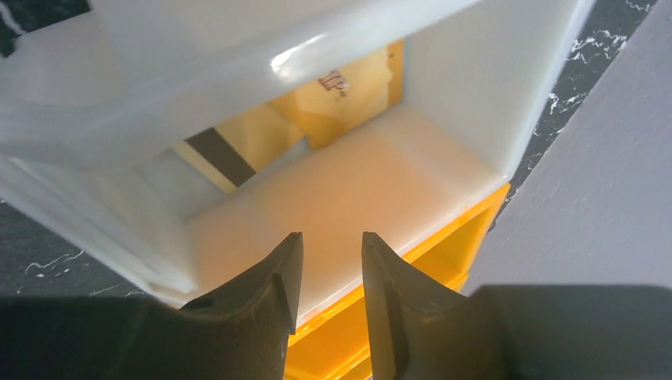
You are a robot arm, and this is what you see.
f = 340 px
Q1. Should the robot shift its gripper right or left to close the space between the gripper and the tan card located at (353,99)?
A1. right

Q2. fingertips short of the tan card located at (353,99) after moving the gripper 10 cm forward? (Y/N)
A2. N

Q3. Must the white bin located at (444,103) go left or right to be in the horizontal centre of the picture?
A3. left

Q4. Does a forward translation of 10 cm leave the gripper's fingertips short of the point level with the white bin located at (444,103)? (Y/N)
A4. N

